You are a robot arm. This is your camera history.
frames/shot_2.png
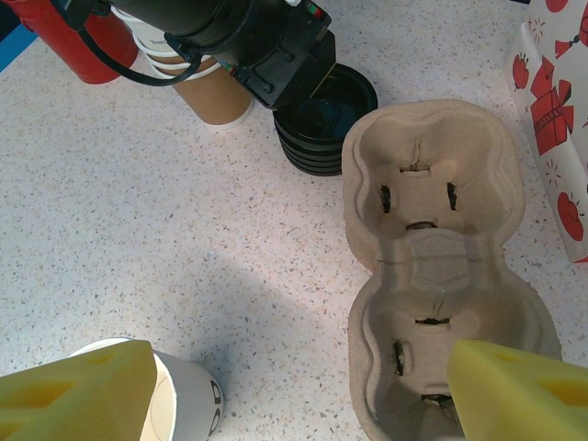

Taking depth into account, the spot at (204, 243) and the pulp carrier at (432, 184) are 0.213 m apart.
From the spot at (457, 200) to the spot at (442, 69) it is 0.204 m.
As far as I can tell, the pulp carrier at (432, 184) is 0.259 m from the camera.
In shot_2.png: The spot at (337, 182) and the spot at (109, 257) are 0.241 m apart.
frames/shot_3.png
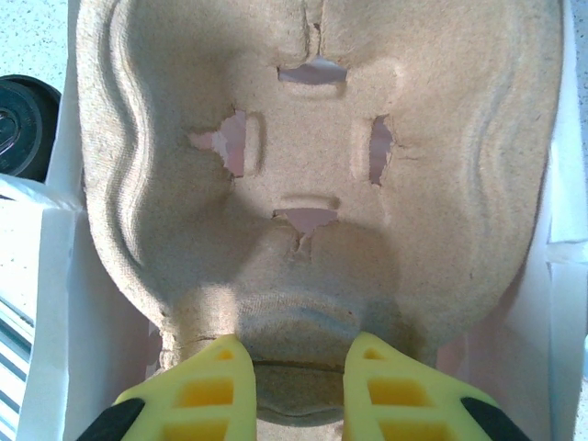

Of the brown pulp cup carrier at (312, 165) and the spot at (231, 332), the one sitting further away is the brown pulp cup carrier at (312, 165).
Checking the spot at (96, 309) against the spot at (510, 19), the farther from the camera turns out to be the spot at (96, 309).
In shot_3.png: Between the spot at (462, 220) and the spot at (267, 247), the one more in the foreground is the spot at (462, 220).
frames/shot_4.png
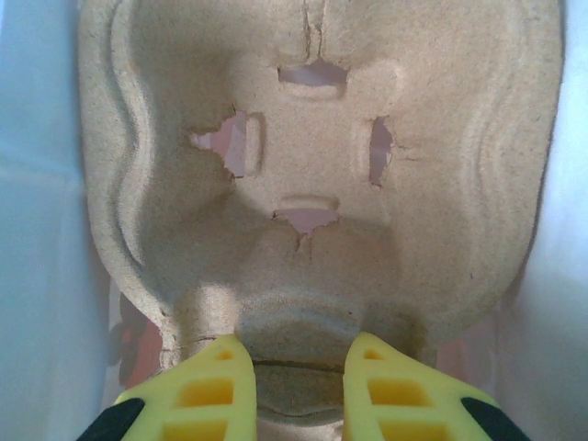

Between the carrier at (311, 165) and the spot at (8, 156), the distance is 0.079 m.
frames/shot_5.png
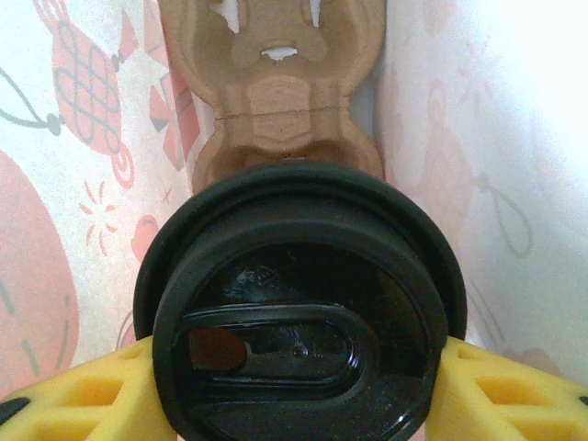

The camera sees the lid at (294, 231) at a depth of 0.074 m.
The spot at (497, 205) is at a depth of 0.096 m.
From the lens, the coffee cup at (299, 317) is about 0.080 m away.
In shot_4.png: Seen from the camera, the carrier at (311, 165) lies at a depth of 0.118 m.
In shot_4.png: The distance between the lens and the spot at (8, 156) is 0.072 m.
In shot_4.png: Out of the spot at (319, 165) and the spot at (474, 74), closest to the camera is the spot at (474, 74).
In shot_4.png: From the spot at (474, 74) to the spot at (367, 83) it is 0.032 m.
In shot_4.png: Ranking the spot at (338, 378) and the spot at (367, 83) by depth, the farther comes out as the spot at (367, 83).
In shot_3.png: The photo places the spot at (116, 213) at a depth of 0.085 m.
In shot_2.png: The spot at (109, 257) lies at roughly 0.361 m from the camera.
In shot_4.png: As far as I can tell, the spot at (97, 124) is 0.080 m from the camera.
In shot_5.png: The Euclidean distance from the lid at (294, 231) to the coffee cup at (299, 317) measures 0.020 m.
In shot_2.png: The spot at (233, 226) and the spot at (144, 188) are 0.117 m apart.
